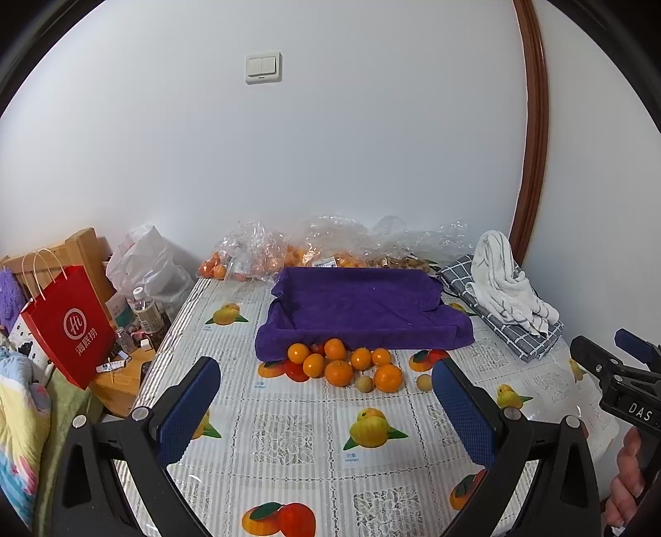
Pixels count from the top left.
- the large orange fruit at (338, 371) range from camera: 35 centimetres
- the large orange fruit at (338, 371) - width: 4 centimetres
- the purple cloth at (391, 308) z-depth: 51 centimetres
